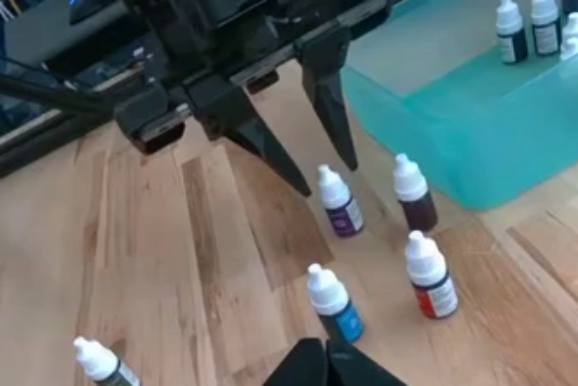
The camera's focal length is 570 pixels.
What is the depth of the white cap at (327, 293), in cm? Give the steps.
Real size ≈ 2.6 cm
Endpoints: (313, 264), (337, 313)
Size in the image = √((337 − 313)² + (313 − 264)²) = 55 px
Depth = focal length × real size / size in the image = 570 × 2.6 / 55 = 26.9 cm
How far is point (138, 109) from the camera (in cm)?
31.3
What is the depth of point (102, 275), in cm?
44.8
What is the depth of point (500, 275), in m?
0.285
